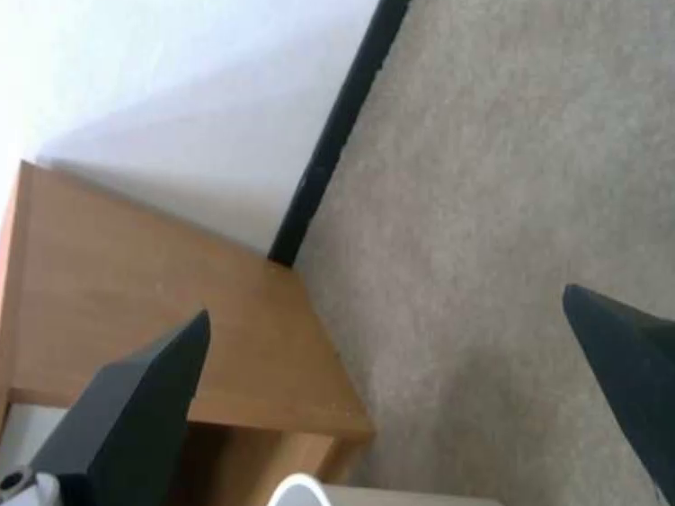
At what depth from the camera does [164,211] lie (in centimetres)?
70.7

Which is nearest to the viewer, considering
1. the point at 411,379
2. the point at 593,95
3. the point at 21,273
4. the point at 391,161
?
the point at 21,273

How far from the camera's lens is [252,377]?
0.542m

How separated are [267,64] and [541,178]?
0.425 m

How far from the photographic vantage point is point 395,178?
28.03 inches

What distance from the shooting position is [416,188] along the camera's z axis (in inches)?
26.67

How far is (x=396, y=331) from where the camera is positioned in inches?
25.49

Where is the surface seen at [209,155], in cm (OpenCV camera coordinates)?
(-20.2, -11.8, 70.6)

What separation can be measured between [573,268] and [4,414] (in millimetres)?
552

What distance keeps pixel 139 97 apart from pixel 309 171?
0.972 ft

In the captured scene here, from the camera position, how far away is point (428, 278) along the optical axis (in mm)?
628

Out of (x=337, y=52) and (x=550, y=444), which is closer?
(x=550, y=444)

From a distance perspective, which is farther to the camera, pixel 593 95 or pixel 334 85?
pixel 334 85

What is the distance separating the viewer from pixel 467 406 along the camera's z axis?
54.2cm

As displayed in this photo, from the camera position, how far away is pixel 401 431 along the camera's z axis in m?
0.604

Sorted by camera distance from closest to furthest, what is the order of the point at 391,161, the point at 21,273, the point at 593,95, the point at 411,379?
the point at 21,273, the point at 593,95, the point at 411,379, the point at 391,161

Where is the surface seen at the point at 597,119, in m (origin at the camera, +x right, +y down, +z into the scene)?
(0.305, -0.117, 0.500)

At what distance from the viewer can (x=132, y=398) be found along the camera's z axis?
8.8cm

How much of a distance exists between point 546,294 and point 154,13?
0.569 meters

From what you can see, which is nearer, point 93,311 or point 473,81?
point 93,311

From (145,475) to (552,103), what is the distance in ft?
1.897

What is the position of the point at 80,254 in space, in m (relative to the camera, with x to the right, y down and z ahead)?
(-0.295, 0.001, 0.512)

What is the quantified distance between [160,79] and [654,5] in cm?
62.6
